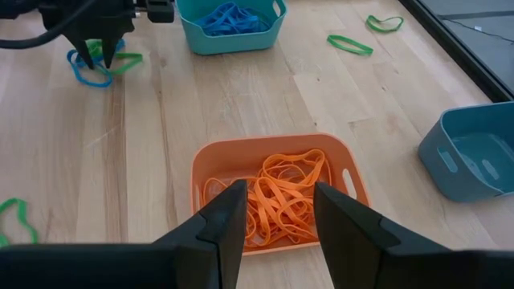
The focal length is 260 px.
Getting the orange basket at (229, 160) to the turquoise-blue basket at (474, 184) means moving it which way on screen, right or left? Right.
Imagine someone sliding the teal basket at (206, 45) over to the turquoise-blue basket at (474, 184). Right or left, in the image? Right.
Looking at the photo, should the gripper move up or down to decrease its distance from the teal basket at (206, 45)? Up.
